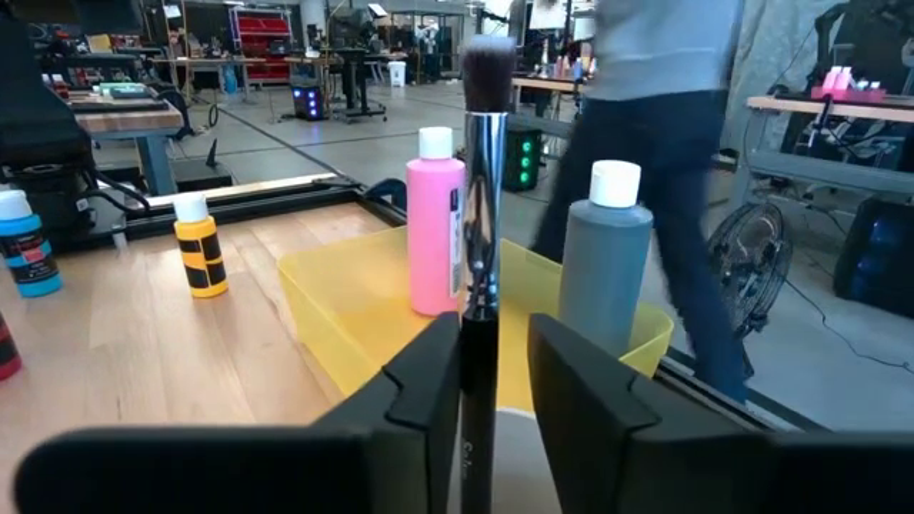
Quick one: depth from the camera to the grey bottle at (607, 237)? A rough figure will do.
9in.

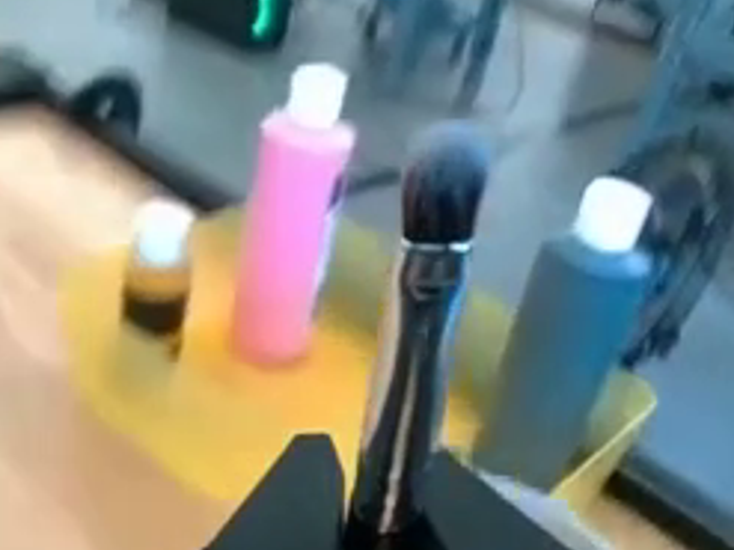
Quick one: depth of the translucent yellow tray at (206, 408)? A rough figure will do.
17in.

